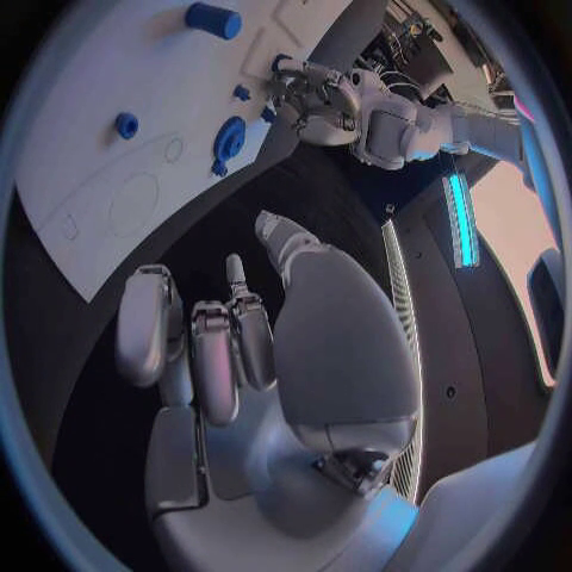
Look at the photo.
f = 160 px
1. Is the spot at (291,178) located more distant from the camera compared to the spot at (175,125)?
Yes.
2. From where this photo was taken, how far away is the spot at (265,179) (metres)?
1.08m.
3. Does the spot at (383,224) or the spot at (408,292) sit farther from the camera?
The spot at (383,224).
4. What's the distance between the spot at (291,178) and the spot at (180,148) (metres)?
1.33m.
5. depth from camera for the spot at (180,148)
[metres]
0.13m.
